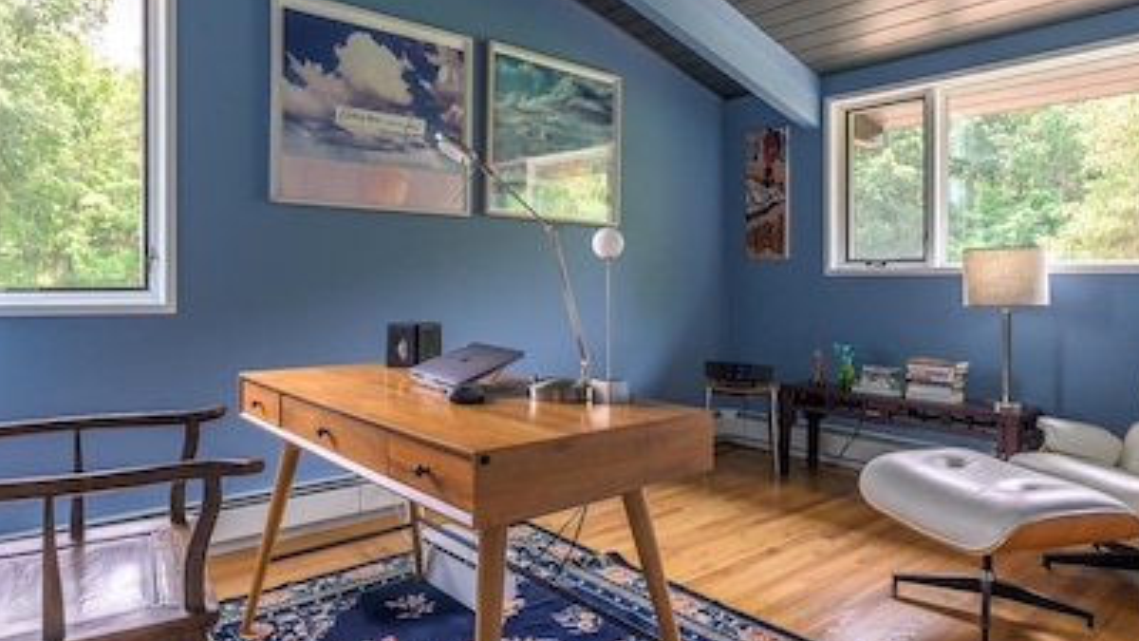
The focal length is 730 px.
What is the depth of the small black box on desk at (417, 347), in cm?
233.1
